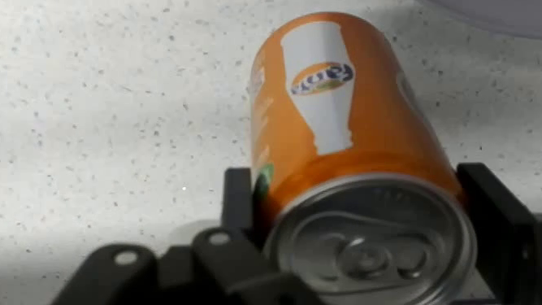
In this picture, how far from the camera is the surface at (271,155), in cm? 15.8cm.
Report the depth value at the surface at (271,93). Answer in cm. Somewhere near 18.2cm.
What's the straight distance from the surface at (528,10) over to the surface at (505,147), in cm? About 8.2cm, straight-line.
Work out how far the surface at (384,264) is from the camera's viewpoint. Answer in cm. Depth: 15.0cm.
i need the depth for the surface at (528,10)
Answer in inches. Its depth is about 10.2in.
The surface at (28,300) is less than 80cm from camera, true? Yes.
